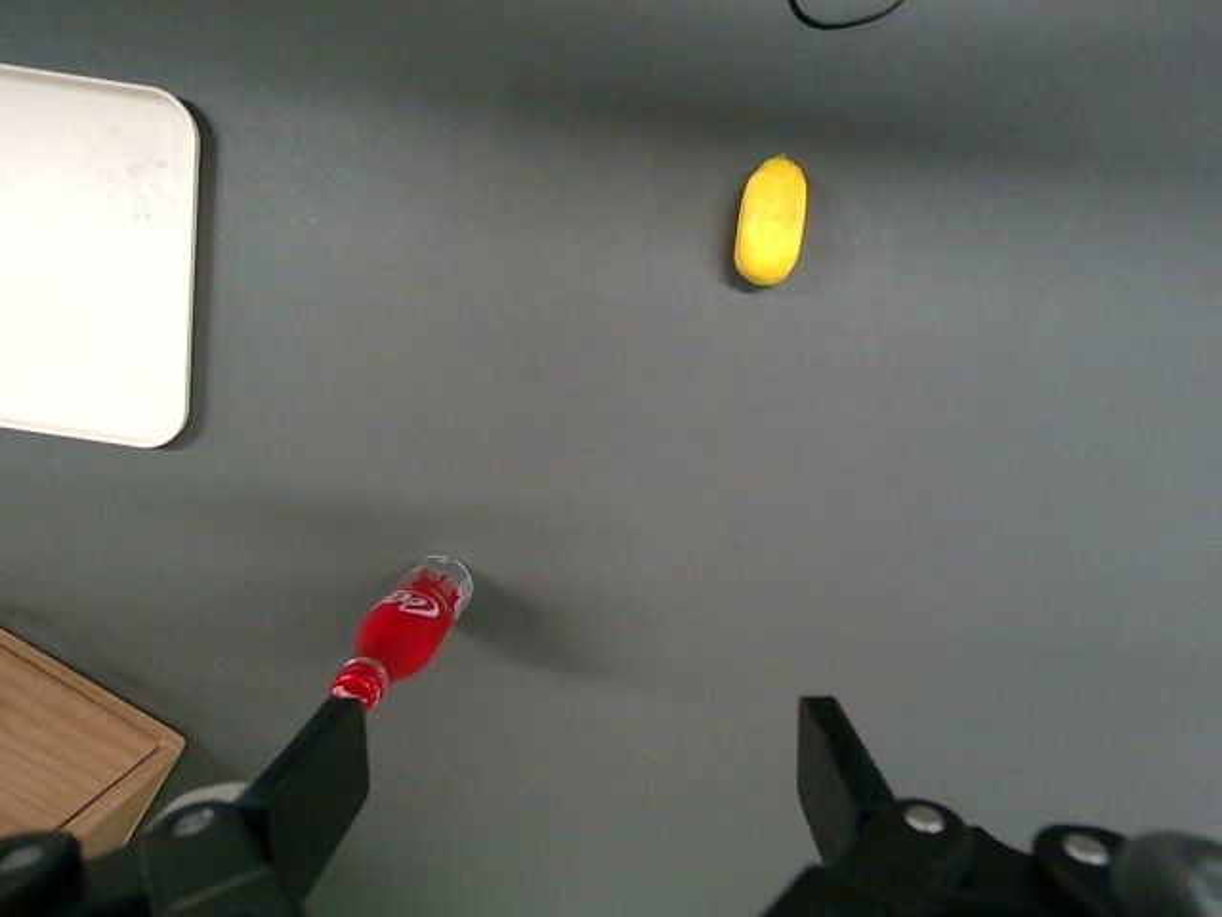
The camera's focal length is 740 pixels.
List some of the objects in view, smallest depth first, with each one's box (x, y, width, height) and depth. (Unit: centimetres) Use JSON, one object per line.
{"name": "yellow mango", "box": [735, 157, 73, 130], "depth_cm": 50.7}
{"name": "white tray", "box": [0, 65, 199, 382], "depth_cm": 54.9}
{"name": "wooden box", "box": [0, 630, 183, 228], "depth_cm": 55.3}

